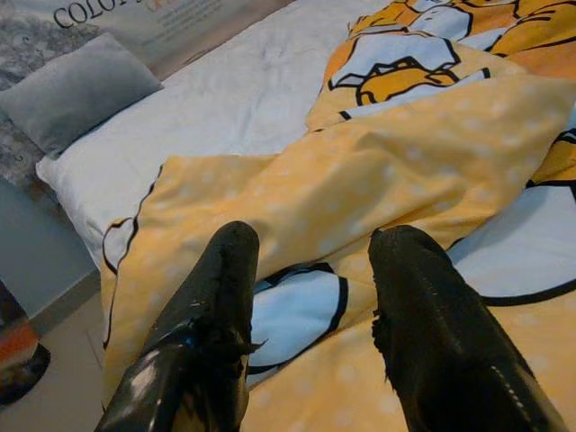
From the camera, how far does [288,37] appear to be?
102.3cm

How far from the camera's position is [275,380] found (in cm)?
23.1

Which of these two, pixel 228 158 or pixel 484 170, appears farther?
pixel 228 158

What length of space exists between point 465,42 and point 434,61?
106 millimetres

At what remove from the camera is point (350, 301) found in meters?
0.243

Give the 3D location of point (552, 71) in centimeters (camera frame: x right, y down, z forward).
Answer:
(26.7, -14.1, 36.9)

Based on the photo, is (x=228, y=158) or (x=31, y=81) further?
(x=31, y=81)

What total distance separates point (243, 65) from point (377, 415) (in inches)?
37.30

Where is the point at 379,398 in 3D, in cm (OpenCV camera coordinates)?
(5.1, 10.4, 20.4)

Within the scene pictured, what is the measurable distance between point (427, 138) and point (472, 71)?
0.525 ft

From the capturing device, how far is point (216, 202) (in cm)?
33.0

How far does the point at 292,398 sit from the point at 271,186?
0.494 feet

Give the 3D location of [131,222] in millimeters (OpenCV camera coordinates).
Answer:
(-151, 11, 355)

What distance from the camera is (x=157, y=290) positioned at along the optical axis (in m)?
0.275

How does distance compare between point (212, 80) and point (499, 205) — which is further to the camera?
point (212, 80)

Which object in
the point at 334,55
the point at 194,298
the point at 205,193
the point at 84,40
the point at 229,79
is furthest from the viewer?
the point at 84,40

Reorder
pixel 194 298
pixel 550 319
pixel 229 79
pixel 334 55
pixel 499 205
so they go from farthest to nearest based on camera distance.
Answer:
pixel 229 79 → pixel 334 55 → pixel 499 205 → pixel 550 319 → pixel 194 298

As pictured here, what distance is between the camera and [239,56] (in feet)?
3.541

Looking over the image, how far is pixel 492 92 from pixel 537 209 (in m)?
0.095

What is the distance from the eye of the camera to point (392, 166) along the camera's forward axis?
0.876 feet

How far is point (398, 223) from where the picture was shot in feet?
0.854

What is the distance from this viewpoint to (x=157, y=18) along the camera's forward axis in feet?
4.156

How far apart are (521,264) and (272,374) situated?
17.4 cm
